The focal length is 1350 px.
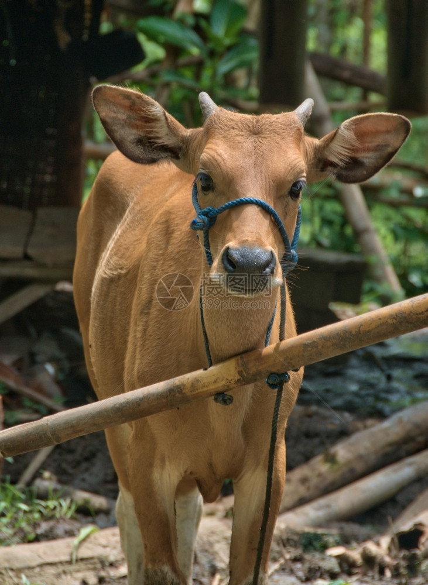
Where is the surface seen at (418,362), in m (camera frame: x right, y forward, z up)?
(2.24, 14.81, -0.77)

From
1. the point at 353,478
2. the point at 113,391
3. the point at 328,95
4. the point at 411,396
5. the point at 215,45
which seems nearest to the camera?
the point at 113,391

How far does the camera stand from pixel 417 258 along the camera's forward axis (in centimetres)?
2159

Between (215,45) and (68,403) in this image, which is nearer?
(68,403)

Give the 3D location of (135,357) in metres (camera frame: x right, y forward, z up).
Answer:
(-0.40, 6.82, -0.33)

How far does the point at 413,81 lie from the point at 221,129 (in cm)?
771

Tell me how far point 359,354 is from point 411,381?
137cm

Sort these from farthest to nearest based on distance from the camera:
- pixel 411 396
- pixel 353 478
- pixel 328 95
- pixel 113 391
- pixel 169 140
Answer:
pixel 328 95, pixel 411 396, pixel 353 478, pixel 113 391, pixel 169 140

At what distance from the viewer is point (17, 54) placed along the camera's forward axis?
14.2 m

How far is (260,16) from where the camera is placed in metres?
13.7

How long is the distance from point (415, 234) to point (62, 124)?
7.46m

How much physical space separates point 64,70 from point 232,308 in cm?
951

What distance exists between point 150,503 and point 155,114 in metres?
1.85

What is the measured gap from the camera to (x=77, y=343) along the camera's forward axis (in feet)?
49.7

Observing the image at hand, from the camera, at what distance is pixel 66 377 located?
47.6 ft

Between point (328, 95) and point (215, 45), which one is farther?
point (328, 95)

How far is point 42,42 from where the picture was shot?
14.3 meters

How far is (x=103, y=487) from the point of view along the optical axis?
11648mm

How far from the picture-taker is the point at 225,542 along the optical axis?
9.56 m

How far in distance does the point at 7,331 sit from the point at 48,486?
161 inches

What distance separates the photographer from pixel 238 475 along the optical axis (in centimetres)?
643

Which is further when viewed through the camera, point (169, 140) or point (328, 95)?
point (328, 95)

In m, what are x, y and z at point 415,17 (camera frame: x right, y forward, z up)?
(1.85, 12.40, 2.53)
